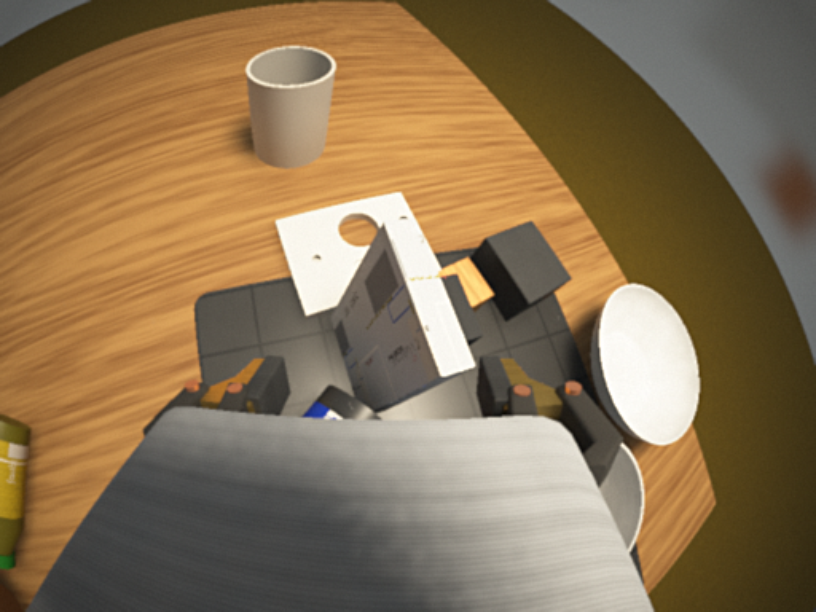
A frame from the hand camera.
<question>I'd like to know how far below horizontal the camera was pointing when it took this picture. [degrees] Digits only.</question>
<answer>63</answer>
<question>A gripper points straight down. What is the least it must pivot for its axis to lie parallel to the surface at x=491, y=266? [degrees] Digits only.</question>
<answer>0</answer>
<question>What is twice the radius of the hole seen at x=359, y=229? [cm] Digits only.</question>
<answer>3.9</answer>
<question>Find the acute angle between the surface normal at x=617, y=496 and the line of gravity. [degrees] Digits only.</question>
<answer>88</answer>
